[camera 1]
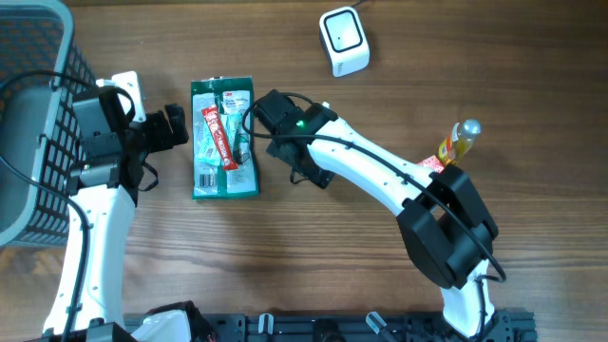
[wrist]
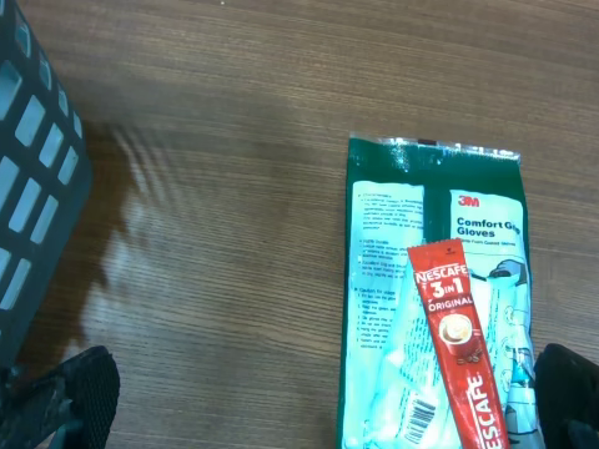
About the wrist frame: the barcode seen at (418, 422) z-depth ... 21.5 cm
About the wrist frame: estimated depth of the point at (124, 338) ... 26.1 cm
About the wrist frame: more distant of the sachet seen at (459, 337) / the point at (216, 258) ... The point at (216, 258)
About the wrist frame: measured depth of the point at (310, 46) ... 34.3 cm
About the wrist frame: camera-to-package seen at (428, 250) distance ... 23.4 cm
